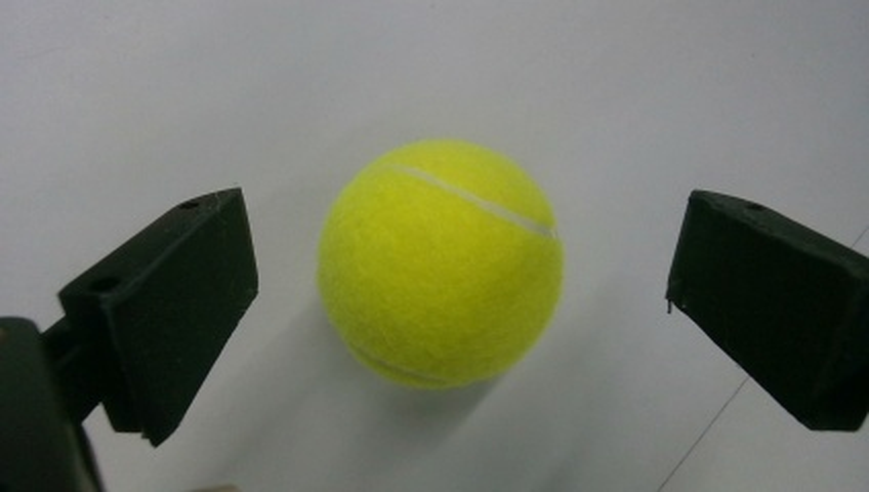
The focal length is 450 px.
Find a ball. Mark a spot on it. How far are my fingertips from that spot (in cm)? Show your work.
Where the fingertips would meet: pixel (454, 227), depth ~ 10.8 cm
Ball: pixel (441, 263), depth ~ 9.2 cm
Forward = object depth - fingertip depth = 9.2 - 10.8 = -1.6 cm
Right of the fingertips ~ -0.3 cm
Down from the fingertips ~ 0.8 cm
Straight-line distance = sqrt(forward**2 + right**2 + down**2) = sqrt((-1.6)**2 + (-0.3)**2 + 0.8**2) = 1.8 cm
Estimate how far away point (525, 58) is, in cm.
18.0
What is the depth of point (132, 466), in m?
0.129
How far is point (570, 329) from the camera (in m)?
0.155
